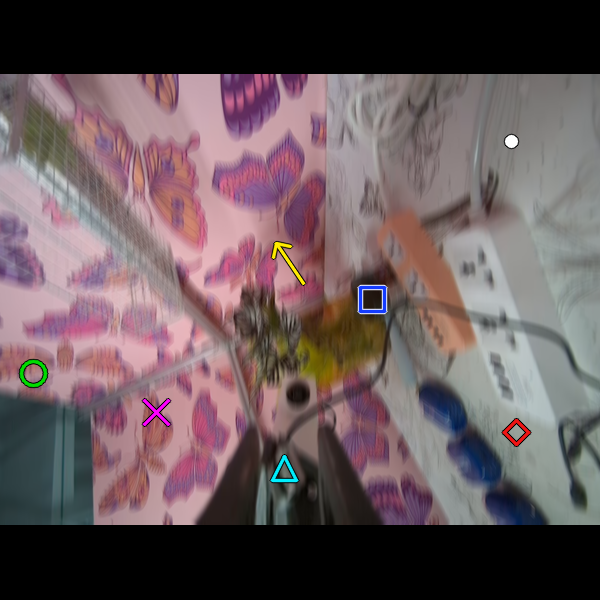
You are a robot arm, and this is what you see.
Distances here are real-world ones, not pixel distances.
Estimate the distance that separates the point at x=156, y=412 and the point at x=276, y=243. 70.8 cm
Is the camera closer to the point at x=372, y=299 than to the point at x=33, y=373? yes
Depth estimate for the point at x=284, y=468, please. 12.7 cm
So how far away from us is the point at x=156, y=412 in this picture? 87.2 cm
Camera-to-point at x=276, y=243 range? 64.7 cm
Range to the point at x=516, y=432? 29.5 cm
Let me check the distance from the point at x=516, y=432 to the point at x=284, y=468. 30.3 cm
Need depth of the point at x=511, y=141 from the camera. 18.2 cm
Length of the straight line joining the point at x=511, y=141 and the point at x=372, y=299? 21.9 cm
